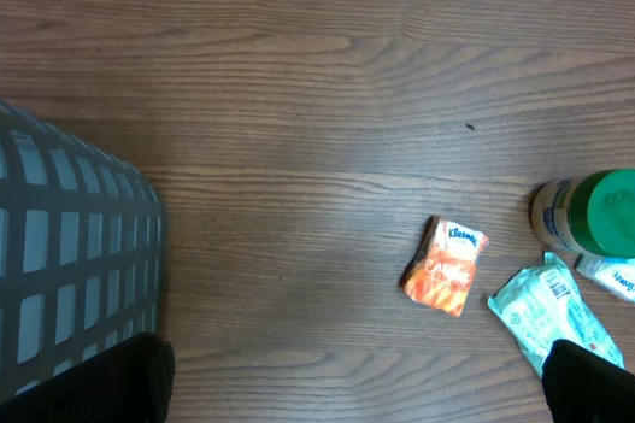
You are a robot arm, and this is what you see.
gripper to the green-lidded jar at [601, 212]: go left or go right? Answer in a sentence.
To grasp the green-lidded jar at [601, 212], the jaws have to slide right.
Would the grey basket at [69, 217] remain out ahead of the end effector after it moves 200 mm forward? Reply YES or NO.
NO
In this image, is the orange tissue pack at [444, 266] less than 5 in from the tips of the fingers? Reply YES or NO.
NO
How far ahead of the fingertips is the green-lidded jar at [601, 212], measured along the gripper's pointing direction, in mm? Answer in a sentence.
Looking down the gripper's axis, the fingertips are behind the green-lidded jar at [601, 212] by 180 mm.
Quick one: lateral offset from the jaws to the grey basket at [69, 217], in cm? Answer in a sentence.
I need to move sideways to line up with the grey basket at [69, 217], and the move is 14.2 cm to the left.
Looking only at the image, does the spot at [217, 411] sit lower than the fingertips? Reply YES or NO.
YES.
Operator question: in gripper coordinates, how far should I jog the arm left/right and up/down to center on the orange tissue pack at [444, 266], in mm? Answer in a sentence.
Aligning the claw with the orange tissue pack at [444, 266] in gripper coordinates takes 74 mm to the right and 108 mm down.
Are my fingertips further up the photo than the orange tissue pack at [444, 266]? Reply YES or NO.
NO.
